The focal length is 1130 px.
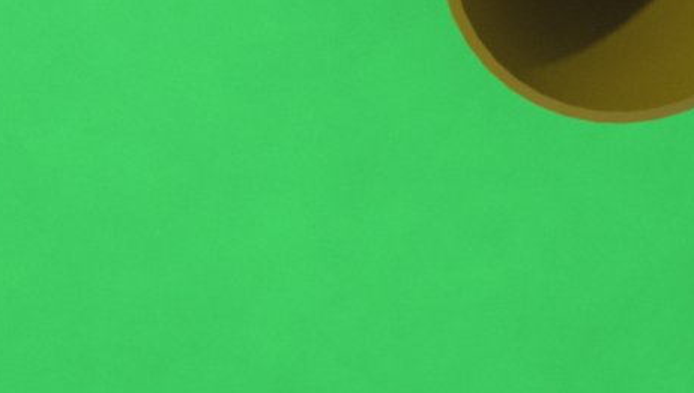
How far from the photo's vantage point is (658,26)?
0.30 meters

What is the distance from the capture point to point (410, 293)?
1.371 feet

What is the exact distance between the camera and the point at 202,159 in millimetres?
402

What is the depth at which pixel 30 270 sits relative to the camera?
1.397ft

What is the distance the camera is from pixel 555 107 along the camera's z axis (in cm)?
26.9

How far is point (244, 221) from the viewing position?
411 millimetres

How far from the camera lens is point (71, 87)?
39.5cm

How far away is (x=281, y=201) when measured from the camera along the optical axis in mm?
407

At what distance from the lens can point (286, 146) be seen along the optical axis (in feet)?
1.30
